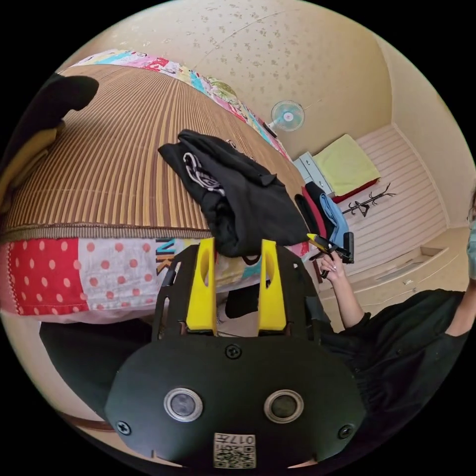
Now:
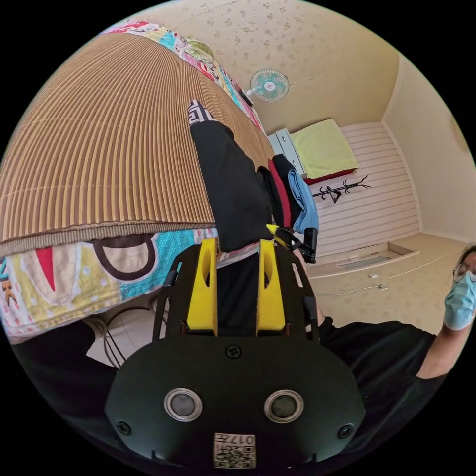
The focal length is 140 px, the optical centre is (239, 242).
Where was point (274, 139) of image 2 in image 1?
[299, 164]
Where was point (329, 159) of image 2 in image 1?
[352, 174]
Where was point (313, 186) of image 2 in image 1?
[341, 203]
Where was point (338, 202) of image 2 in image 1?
[368, 215]
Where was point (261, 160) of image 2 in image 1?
[295, 188]
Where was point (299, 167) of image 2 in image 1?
[326, 187]
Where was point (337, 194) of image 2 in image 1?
[366, 207]
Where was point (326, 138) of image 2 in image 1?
[345, 154]
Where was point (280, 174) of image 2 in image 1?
[313, 198]
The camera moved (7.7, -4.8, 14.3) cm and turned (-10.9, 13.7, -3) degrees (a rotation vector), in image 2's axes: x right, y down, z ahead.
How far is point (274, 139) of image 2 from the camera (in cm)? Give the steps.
Match in image 1: (299, 164)
Lens distortion: too large to triangulate
Estimated depth ≈ 202.3 cm
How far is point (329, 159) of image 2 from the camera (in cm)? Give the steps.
Match in image 1: (352, 174)
Lens distortion: too large to triangulate
Estimated depth ≈ 183.6 cm
